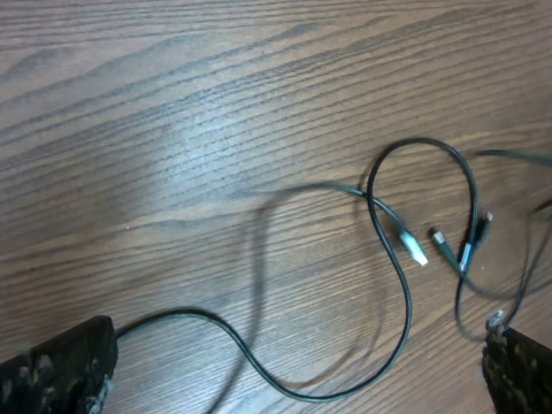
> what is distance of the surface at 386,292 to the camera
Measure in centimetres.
34.4 cm
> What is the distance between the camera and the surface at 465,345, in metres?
0.381 m
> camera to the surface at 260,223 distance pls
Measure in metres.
0.302 m
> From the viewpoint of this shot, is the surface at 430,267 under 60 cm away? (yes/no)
Yes
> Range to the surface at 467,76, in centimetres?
35.3 cm
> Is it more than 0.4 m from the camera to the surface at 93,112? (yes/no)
No
